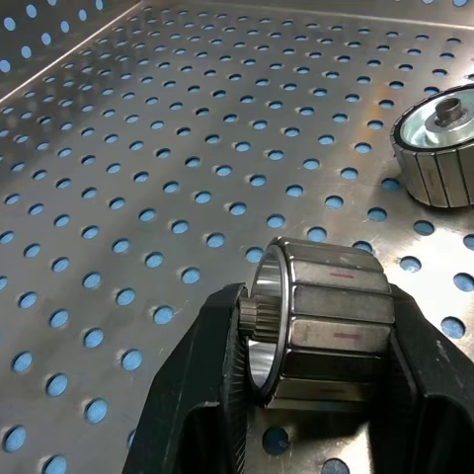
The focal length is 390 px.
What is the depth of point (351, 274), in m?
0.083
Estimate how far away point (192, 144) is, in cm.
16.1
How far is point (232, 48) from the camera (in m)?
0.204
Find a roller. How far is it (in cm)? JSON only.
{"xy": [327, 331], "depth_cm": 7.4}
